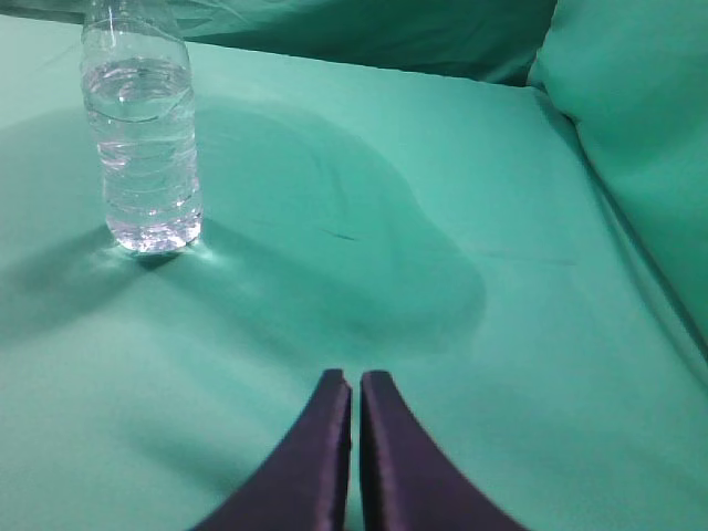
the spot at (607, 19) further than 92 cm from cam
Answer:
no
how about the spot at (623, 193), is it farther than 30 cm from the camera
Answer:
yes
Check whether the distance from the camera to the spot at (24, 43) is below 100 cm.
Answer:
yes
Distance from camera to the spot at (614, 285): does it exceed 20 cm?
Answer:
yes
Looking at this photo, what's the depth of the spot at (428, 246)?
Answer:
38.7 cm.
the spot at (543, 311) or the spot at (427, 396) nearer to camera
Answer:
Closer: the spot at (427, 396)
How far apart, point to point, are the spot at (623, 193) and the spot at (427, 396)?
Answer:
Somewhere around 26.1 cm.
